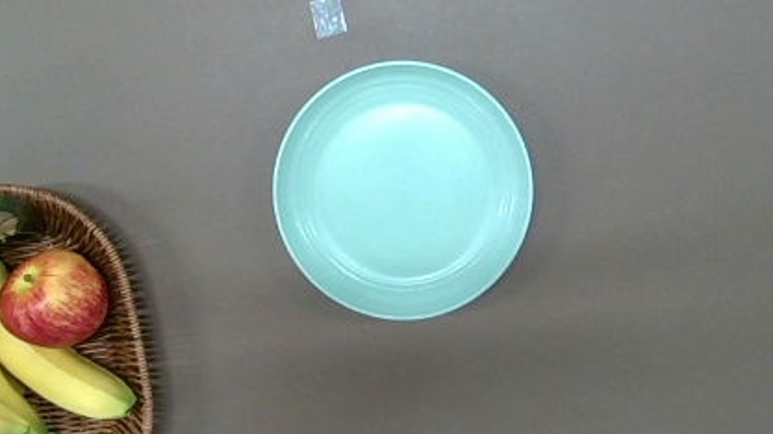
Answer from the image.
<question>For reaching the pale mint-green plate at pixel <405, 186>, does the small pale scrap go up or down in the picture? Format: JSON</question>
<answer>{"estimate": "down"}</answer>
<question>Does the pale mint-green plate at pixel <405, 186> span less than 14 inches in width? Format: JSON</question>
<answer>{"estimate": true}</answer>
